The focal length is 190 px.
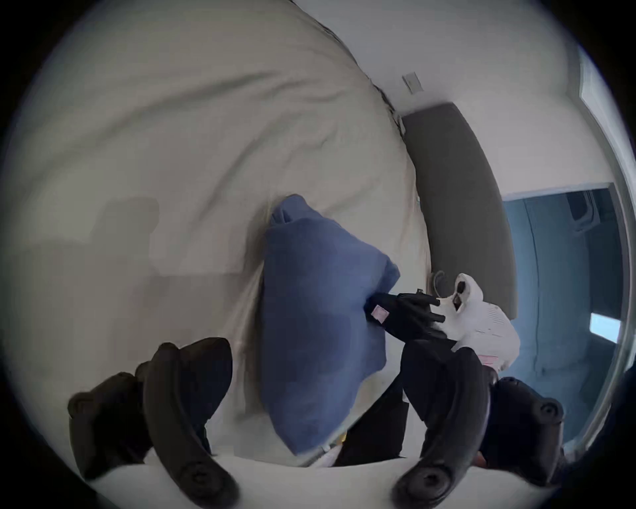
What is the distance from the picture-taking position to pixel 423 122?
99.1 cm

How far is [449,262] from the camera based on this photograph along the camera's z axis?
845 mm

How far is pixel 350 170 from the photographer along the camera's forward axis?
0.969 feet

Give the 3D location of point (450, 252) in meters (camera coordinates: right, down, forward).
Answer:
(0.702, -0.014, 0.849)

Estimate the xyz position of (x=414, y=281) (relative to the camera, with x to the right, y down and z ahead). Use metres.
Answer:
(0.333, 0.089, 0.592)

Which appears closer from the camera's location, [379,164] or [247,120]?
[247,120]

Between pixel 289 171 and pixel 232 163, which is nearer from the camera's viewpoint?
pixel 232 163

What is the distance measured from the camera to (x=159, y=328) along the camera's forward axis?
9.1cm

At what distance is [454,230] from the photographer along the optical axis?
2.766 ft

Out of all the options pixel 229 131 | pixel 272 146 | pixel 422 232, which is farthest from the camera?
pixel 422 232

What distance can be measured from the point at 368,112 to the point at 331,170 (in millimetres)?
443

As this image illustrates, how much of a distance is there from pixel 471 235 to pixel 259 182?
1.060 metres

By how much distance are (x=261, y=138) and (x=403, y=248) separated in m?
0.465

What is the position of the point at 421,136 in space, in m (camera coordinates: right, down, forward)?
(0.711, -0.815, 1.001)

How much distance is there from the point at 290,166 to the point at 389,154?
0.533 m

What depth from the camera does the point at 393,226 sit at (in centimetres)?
44.8

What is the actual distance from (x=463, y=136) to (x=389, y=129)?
2.069 ft

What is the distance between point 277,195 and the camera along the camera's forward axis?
175mm

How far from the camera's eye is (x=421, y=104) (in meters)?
0.971

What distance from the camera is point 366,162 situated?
1.195 feet

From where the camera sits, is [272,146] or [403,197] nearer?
[272,146]

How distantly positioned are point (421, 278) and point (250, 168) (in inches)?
28.93

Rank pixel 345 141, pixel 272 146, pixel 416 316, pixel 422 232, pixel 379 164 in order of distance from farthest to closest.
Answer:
pixel 422 232 → pixel 379 164 → pixel 345 141 → pixel 416 316 → pixel 272 146
